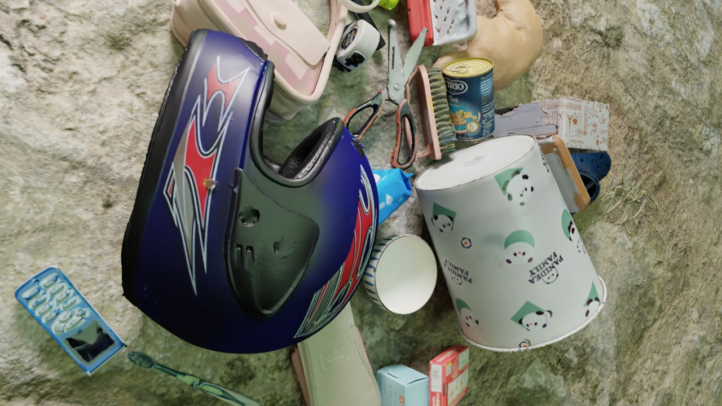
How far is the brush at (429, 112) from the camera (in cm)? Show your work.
Edges: (419, 64), (438, 159)
Actual span across the view ≈ 14.9 cm
Apparent span = √((438 - 419)² + (159 - 64)²) = 97 px
Focal length ≈ 520 px
Distance = focal length × actual span / apparent span = 520 × 14.9 / 97 = 79.9 cm
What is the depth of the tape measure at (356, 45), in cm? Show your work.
Edges: (334, 64), (374, 26)
Actual span across the view ≈ 7.7 cm
Apparent span = √((374 - 334)² + (64 - 26)²) = 55 px
Distance = focal length × actual span / apparent span = 520 × 7.7 / 55 = 72.8 cm
